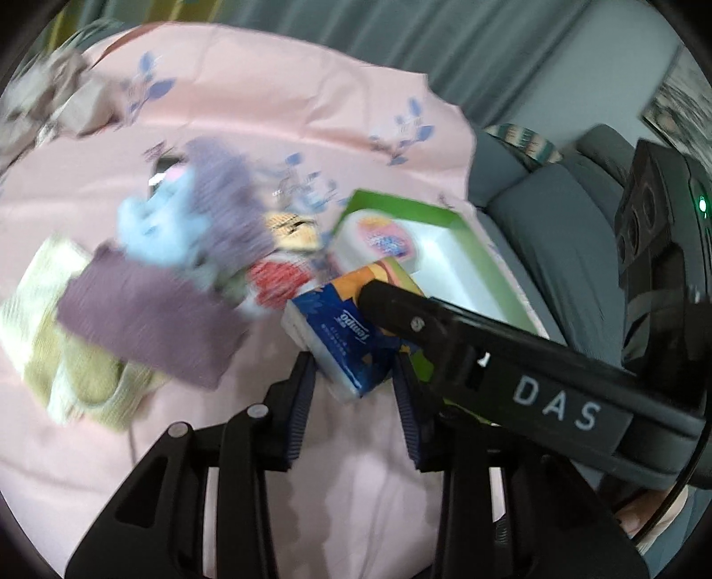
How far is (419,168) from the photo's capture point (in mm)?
629

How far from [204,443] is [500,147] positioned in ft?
3.50

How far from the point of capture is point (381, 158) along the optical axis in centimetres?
57.9

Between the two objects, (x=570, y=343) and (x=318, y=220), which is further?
(x=570, y=343)

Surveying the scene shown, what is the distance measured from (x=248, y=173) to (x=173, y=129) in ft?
1.12

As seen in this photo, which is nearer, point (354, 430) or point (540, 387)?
point (540, 387)

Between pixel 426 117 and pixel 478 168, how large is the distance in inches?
10.95

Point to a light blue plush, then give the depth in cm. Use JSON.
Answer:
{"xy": [151, 227], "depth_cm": 15.7}

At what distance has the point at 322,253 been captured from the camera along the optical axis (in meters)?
0.30

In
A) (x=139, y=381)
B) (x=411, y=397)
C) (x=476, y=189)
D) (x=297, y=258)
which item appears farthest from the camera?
(x=476, y=189)

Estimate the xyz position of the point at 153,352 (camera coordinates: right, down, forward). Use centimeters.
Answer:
(-12.9, 3.9, 13.5)

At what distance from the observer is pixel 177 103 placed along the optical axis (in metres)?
0.34

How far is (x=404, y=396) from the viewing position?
0.293 feet

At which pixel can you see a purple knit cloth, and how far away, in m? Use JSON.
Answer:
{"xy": [147, 321], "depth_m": 0.129}

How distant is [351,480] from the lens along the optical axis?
0.571 feet

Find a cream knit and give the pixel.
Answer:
(66, 356)

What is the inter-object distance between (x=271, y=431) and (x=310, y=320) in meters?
0.05

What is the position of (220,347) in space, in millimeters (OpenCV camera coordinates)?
(-99, 41, 178)

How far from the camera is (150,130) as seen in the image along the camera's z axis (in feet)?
1.00

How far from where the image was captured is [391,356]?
0.11 metres
